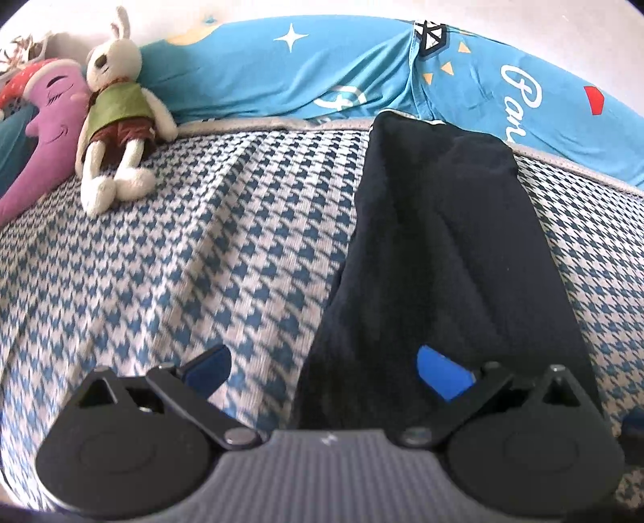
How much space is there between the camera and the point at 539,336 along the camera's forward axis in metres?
0.175

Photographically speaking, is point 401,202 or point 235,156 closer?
point 401,202

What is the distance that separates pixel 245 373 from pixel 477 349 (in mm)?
146

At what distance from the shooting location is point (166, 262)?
0.226 meters

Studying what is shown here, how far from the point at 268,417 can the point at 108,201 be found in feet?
0.954

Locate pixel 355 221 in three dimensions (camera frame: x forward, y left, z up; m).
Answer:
(0.256, -0.023, 0.048)

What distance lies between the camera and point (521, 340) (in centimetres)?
17.5

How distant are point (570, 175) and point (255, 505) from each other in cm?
53.0

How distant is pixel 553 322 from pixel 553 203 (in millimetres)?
188

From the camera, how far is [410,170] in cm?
27.3

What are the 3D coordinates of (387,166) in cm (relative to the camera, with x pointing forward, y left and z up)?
(26.6, -5.6, 10.3)

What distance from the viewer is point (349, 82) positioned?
1.185ft

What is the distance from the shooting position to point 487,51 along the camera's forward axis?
30.5 centimetres

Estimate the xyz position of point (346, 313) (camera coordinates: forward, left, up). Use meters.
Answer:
(0.192, -0.012, -0.024)

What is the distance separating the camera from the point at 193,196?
28.6cm

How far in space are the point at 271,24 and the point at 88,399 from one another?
19.15 inches

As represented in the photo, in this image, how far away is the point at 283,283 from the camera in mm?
212

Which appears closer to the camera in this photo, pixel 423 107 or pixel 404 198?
pixel 404 198

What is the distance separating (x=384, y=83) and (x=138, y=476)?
46.3 centimetres

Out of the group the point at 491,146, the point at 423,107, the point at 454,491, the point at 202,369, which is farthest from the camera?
the point at 423,107

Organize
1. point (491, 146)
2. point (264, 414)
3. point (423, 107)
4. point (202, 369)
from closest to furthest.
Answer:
1. point (202, 369)
2. point (264, 414)
3. point (491, 146)
4. point (423, 107)

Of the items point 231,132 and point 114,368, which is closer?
point 114,368

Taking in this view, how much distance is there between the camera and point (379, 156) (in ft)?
0.896
